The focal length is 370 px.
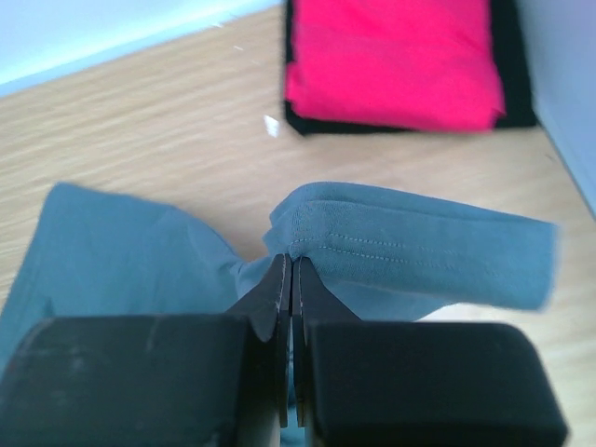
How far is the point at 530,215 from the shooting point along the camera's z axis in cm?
39.0

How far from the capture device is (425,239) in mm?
162

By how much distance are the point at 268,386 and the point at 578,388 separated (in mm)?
411

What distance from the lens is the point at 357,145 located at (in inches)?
17.26

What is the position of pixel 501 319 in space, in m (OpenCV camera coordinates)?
(0.204, 0.098, 0.364)

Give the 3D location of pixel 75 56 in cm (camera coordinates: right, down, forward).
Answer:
(-33.1, -24.7, 53.4)

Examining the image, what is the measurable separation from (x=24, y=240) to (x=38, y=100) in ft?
0.693

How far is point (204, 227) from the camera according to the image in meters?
0.408

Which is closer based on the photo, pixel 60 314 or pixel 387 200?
pixel 387 200

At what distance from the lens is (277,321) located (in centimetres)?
8.1

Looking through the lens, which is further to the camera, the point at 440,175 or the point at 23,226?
the point at 23,226

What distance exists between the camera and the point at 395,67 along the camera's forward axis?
389 mm

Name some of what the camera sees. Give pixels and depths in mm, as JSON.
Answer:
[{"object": "shirt", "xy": [419, 251], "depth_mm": 159}]

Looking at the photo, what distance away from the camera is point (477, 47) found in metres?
0.417

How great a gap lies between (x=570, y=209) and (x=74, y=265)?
562mm

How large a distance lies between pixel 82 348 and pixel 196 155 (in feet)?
1.486

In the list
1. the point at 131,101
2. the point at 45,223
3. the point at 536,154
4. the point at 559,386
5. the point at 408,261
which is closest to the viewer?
the point at 408,261

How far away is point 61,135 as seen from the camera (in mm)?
497
